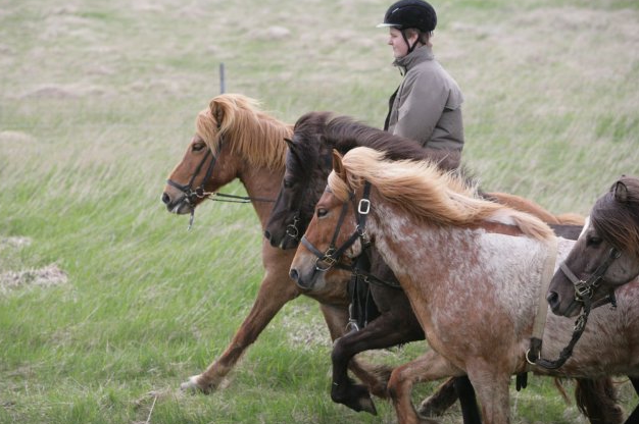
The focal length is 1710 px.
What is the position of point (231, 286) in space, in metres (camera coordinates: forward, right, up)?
(16.37, -0.84, -0.72)

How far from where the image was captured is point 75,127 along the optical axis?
2894 cm

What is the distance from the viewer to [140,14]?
54.6m

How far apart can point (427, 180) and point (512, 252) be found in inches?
24.1

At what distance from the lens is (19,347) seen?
13.8 metres

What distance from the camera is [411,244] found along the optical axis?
947cm

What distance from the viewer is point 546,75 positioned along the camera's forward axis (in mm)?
36975

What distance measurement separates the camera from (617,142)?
2636cm

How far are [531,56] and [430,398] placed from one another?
29265 millimetres

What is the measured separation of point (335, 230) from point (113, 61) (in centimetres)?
3432

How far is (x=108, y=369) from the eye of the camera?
43.3ft

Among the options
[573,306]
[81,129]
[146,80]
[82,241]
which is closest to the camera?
[573,306]

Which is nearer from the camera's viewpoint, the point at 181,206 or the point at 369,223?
the point at 369,223

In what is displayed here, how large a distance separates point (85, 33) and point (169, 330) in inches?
1360

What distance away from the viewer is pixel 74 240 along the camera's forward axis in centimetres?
1854

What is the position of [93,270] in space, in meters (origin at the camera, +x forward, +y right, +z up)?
(17.04, -2.25, -0.58)

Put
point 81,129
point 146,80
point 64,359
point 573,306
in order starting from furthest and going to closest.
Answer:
point 146,80
point 81,129
point 64,359
point 573,306

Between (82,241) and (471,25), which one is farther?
(471,25)

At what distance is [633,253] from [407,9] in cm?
398

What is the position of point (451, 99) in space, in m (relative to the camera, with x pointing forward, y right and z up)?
(12.17, 0.94, 0.80)

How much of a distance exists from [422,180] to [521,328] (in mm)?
972

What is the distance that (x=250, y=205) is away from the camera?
20.8 m
